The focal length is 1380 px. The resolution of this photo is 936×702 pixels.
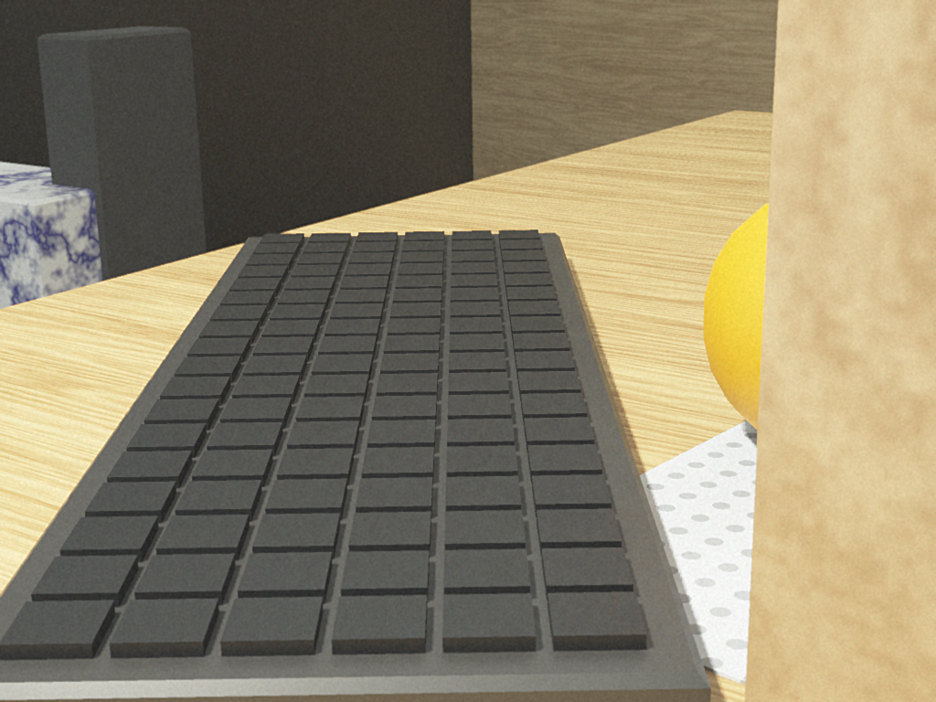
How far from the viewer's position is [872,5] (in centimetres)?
17.8

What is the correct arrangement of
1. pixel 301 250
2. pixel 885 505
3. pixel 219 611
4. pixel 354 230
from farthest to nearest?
pixel 354 230
pixel 301 250
pixel 219 611
pixel 885 505

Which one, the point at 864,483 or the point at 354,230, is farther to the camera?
the point at 354,230

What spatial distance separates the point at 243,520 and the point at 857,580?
0.439ft

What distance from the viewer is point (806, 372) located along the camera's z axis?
197 mm

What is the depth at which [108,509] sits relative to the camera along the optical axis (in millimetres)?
291

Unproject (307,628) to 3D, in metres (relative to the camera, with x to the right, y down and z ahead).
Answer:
(-0.028, 0.048, 0.240)

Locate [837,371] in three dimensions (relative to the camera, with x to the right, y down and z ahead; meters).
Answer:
(0.052, 0.003, 0.193)

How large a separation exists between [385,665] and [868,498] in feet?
0.284

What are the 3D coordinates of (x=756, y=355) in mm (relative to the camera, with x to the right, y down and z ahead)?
(70, 1, 334)

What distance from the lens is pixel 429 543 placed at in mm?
272

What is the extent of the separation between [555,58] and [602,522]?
3836mm

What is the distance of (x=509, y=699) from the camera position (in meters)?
0.229

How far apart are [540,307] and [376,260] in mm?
92

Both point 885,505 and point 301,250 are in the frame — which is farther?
point 301,250

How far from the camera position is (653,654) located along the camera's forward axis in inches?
9.25

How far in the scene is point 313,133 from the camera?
13.027 ft

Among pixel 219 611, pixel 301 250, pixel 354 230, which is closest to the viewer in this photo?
pixel 219 611

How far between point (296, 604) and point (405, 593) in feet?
0.066

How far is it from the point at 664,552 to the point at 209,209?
3633 millimetres

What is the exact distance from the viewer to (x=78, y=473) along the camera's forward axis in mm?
357

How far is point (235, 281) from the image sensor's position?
0.482 meters
